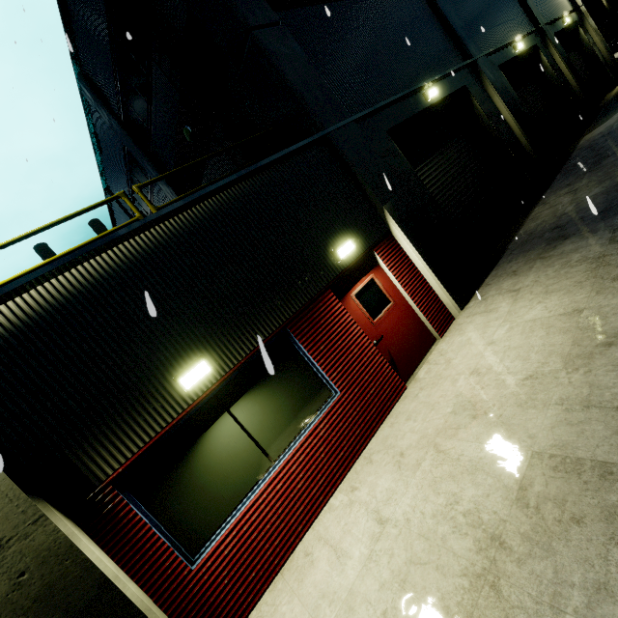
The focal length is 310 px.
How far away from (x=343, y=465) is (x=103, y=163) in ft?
66.6

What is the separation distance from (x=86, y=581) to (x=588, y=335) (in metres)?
6.53

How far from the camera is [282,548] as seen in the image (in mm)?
4391

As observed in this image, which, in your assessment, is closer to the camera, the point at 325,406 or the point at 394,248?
the point at 325,406

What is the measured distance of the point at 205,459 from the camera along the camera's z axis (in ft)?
14.3

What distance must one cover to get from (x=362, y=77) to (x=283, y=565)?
403 inches

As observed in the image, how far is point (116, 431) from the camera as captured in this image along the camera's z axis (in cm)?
389

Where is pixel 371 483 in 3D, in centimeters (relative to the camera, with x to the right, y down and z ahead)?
(88, 247, 439)

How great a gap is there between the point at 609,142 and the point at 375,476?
13.0 metres

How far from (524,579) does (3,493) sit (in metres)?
4.88

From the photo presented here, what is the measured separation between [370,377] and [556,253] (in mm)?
4620

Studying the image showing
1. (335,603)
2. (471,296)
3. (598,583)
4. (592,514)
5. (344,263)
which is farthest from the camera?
(471,296)

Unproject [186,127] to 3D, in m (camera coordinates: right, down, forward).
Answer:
(-3.90, -5.78, 9.86)

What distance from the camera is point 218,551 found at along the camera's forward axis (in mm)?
4051

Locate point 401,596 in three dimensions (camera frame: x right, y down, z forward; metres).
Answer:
(0.86, 2.69, 2.89)

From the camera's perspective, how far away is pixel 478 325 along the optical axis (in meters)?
6.00

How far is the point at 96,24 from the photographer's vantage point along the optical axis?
32.7 ft

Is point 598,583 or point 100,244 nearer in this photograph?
point 598,583

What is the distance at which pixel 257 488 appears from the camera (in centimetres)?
450

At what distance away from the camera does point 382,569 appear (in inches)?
127

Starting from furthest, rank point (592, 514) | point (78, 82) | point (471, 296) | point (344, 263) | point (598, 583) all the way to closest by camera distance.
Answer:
point (78, 82), point (471, 296), point (344, 263), point (592, 514), point (598, 583)

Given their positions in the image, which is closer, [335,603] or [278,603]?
[335,603]

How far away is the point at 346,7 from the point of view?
8.25 m
